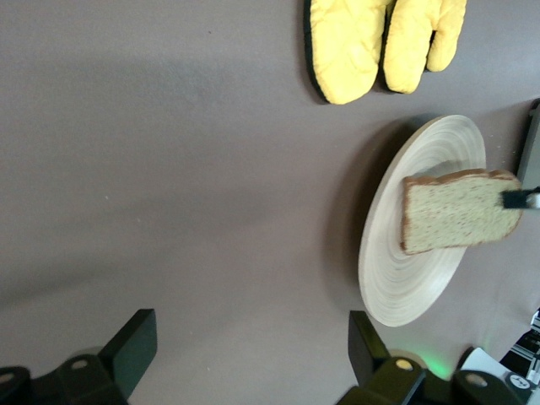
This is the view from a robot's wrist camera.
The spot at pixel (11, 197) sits 0.192 meters from the camera.
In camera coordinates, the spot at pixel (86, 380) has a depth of 0.096 meters.
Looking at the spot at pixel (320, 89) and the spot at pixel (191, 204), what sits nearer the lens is the spot at pixel (191, 204).
